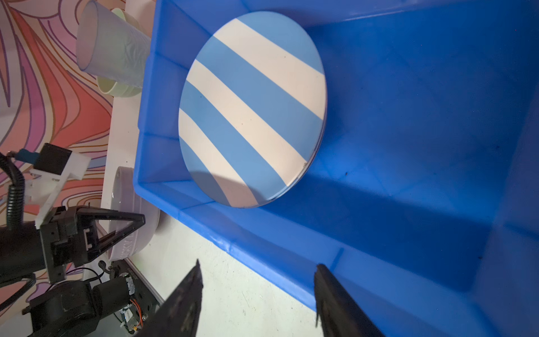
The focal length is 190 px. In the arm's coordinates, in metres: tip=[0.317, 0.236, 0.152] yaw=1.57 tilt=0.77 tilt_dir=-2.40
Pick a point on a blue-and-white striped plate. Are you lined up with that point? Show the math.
Blue-and-white striped plate: pixel (253, 101)
Going straight down, the gripper lands at: (324, 224)
Offset right in the picture ≈ -0.062 m
Offset up in the picture ≈ 0.128 m
Picture right, in the arm's axes = (cos(yaw), sin(yaw)) = (cos(1.57), sin(1.57)) = (0.001, 1.000)
Picture up, in the arm's axes = (-sin(yaw), cos(yaw)) = (-1.000, 0.001)
Move = offset right × picture right + offset up × picture up = -0.062 × (0.001, 1.000) + 0.128 × (-1.000, 0.001) = (-0.128, -0.062) m
Goal = tip + move = (0.317, 0.236) + (-0.128, -0.062) = (0.189, 0.174) m
Distance to move = √((-0.128)² + (-0.062)²) = 0.142 m
Lined up (within 0.02 m)? 0.142 ≥ 0.02, so no
